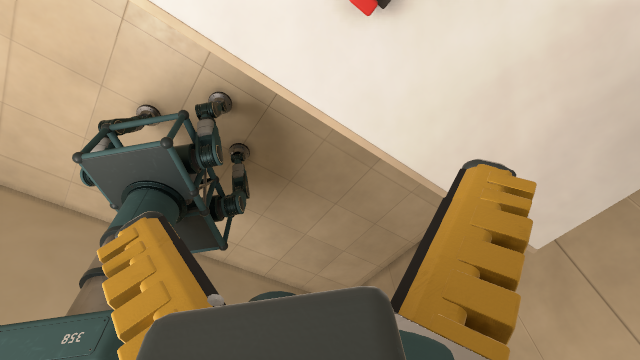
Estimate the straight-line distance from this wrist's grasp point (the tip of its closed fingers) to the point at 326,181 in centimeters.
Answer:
152.1

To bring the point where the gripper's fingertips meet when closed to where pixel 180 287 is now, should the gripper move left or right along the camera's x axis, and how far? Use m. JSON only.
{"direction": "left", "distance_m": 0.038}

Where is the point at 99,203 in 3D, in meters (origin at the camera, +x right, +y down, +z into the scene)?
(-1.160, 0.124, 1.656)

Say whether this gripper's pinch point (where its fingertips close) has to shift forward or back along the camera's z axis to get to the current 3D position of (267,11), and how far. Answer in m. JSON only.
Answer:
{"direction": "forward", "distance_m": 0.340}

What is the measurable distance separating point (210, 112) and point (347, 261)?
1382 mm

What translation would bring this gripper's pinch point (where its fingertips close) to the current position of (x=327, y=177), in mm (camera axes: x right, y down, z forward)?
(41, -27, 1504)

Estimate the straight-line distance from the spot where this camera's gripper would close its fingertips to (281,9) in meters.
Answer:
0.436

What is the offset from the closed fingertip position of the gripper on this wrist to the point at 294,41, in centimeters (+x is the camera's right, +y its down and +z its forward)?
(-3.8, -23.3, 36.9)

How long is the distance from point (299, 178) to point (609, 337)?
1.351 m

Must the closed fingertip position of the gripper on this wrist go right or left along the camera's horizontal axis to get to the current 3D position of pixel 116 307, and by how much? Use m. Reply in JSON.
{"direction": "left", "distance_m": 0.058}

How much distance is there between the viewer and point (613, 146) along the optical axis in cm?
66.6

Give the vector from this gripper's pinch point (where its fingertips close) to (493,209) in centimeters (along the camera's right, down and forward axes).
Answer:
(5.4, -0.5, -3.6)

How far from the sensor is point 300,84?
542 millimetres

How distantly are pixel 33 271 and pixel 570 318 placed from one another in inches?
88.09

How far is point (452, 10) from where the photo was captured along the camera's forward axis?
1.585 ft

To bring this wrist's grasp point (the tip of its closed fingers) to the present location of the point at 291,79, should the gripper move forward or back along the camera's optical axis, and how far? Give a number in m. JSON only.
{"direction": "forward", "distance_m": 0.407}

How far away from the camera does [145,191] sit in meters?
0.951

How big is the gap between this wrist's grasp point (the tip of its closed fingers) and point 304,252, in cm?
193.1

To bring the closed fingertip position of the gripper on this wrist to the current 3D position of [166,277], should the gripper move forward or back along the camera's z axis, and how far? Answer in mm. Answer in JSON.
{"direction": "back", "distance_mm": 35}

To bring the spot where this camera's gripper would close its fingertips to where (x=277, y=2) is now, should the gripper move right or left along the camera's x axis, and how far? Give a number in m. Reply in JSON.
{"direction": "left", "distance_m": 0.060}
